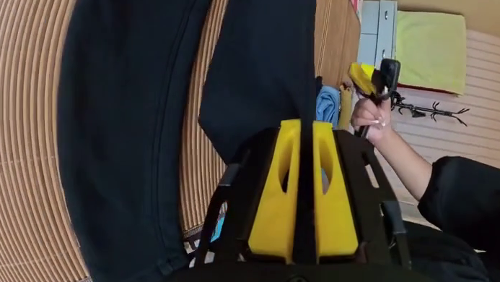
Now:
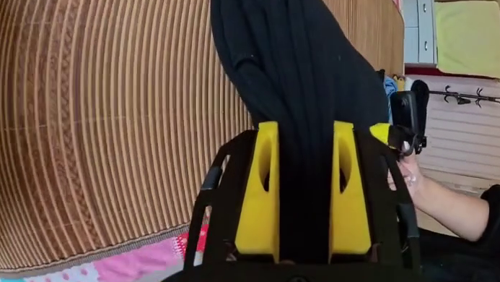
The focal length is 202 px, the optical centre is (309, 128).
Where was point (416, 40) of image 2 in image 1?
[373, 47]
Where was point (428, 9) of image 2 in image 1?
[390, 16]
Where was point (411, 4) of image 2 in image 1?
[372, 10]
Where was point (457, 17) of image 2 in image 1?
[419, 28]
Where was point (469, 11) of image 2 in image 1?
[432, 22]
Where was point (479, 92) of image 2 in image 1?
[435, 105]
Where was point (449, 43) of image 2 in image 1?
[408, 54]
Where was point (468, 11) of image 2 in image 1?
[431, 23]
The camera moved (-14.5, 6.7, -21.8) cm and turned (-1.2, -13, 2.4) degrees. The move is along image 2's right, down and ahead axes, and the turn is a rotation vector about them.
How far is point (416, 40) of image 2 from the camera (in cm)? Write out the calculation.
Same point in image 1: (373, 47)
Lens distortion: too large to triangulate
Depth by eye ≈ 250.0 cm
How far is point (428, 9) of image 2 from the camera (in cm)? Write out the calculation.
Same point in image 1: (390, 16)
Lens distortion: too large to triangulate
Depth by eye ≈ 227.2 cm
